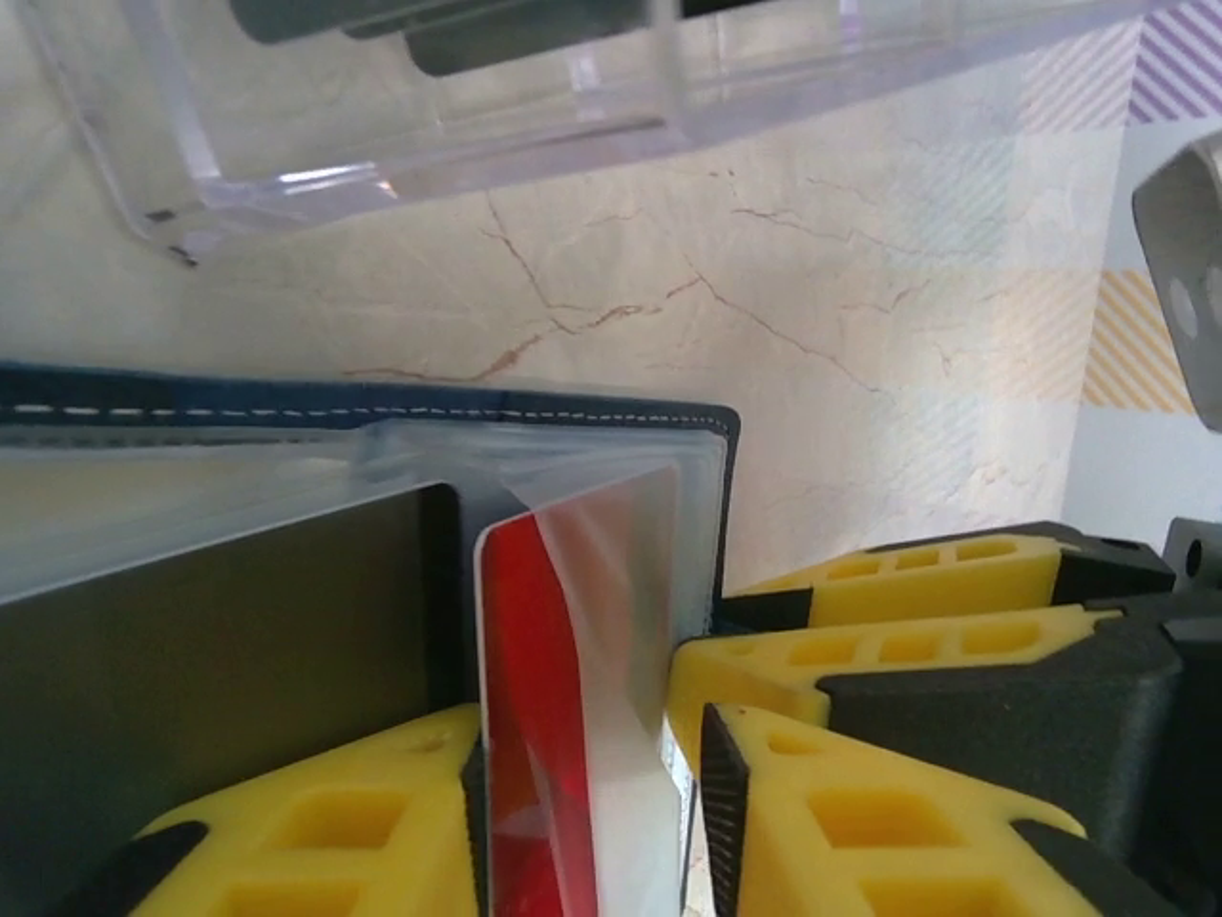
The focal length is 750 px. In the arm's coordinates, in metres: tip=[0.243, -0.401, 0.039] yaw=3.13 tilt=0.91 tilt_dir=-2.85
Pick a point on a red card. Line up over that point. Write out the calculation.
Red card: at (554, 698)
Where the gripper would land: (550, 718)
Gap right in the picture ≈ 0.002 m
Gap up in the picture ≈ 0.001 m
Picture right, in the arm's axes = (cos(yaw), sin(yaw)) = (cos(3.13), sin(3.13)) = (-1.000, 0.012)
Picture up, in the arm's axes = (-sin(yaw), cos(yaw)) = (-0.012, -1.000)
Move = gap right × picture right + gap up × picture up = 0.002 × (-1.000, 0.012) + 0.001 × (-0.012, -1.000) = (-0.002, -0.001) m
New position = tip + move = (0.243, -0.401) + (-0.002, -0.001) = (0.241, -0.402) m
Distance to move = √((-0.002)² + (-0.001)²) = 0.002 m
Lined up before moving (within 0.02 m)? 0.002 < 0.02, so yes
